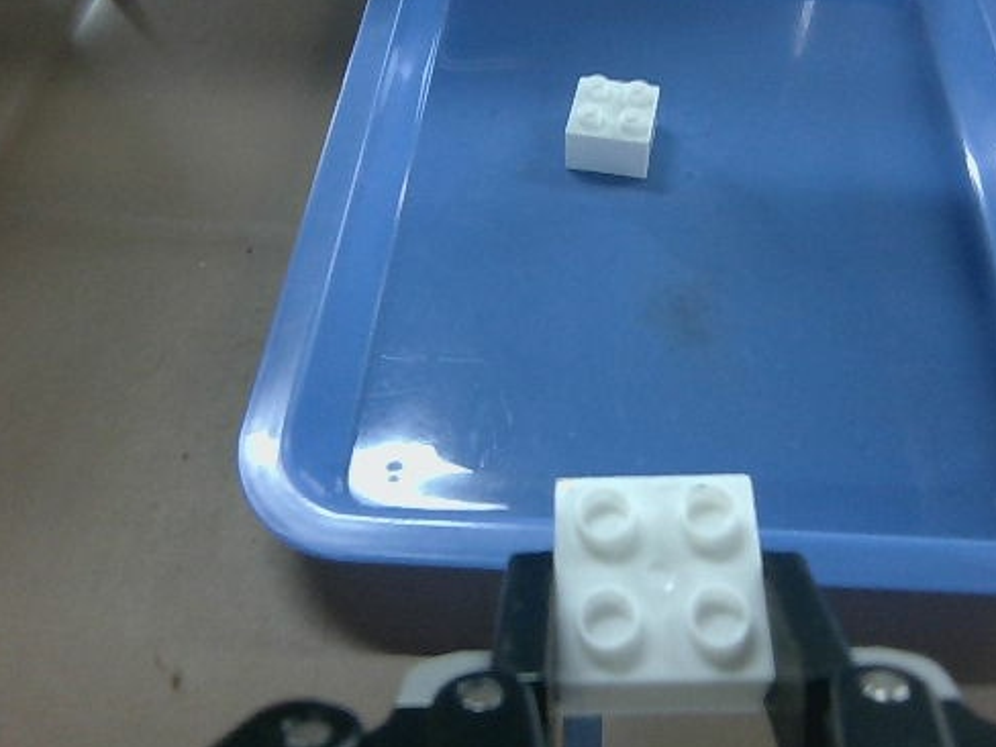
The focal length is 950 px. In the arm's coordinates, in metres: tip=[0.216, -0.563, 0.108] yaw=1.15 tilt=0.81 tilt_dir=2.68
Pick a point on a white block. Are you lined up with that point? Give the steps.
White block: at (660, 607)
Where the gripper would land, going straight down: (655, 611)
Error right in the image: about -0.001 m
Error up in the image: about -0.007 m
Image right, in the arm's axes = (cos(yaw), sin(yaw)) = (cos(1.15), sin(1.15)) = (0.408, 0.913)
Image up, in the arm's axes = (-sin(yaw), cos(yaw)) = (-0.913, 0.408)
Move = error right * image right + error up * image up = -0.001 * (0.408, 0.913) + (-0.007) * (-0.913, 0.408) = (0.006, -0.004) m
Goal = tip + move = (0.216, -0.563) + (0.006, -0.004) = (0.222, -0.567) m
Distance to move = sqrt(0.006^2 + (-0.004)^2) = 0.007 m
Lined up (within 0.02 m)? 0.007 < 0.02, so yes
